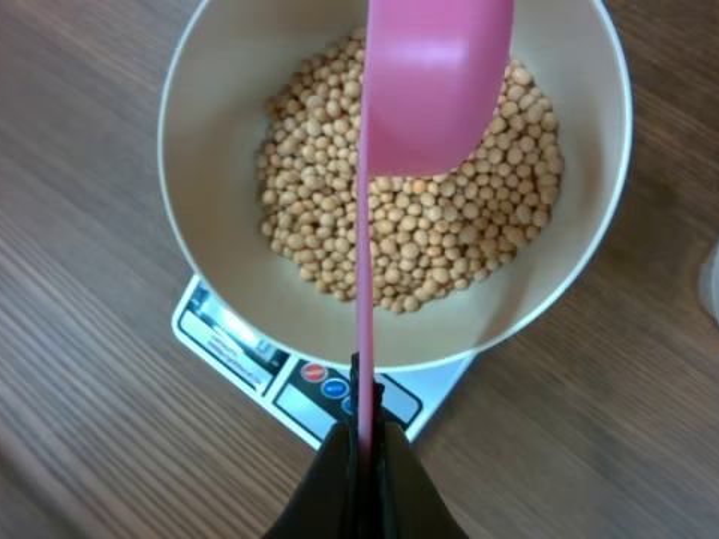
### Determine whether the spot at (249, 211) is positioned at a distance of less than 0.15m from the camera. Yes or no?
no

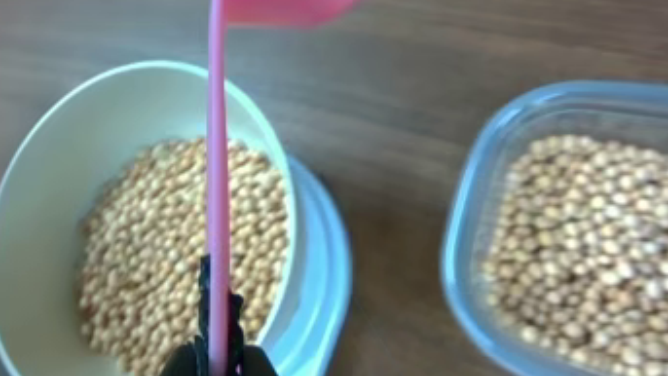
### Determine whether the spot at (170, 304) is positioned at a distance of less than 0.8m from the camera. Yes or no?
yes

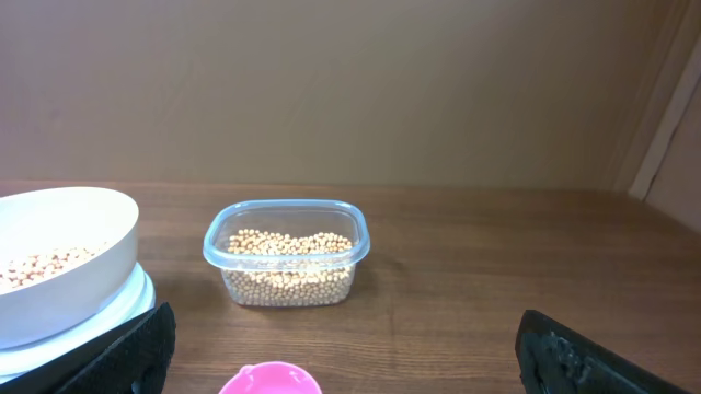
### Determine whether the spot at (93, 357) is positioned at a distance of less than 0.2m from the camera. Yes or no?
yes

